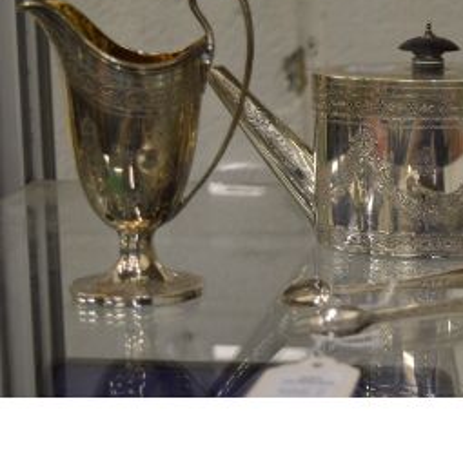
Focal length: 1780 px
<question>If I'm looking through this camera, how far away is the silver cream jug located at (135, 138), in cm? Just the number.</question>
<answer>91.7</answer>
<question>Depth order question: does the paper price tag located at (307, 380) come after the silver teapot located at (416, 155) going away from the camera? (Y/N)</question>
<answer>N.</answer>
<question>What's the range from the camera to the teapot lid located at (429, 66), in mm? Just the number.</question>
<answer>997</answer>
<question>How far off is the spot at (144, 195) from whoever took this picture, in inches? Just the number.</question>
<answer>36.5</answer>
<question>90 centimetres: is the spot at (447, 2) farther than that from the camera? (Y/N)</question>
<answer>Y.</answer>
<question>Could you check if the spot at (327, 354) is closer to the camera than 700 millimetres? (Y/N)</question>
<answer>N.</answer>
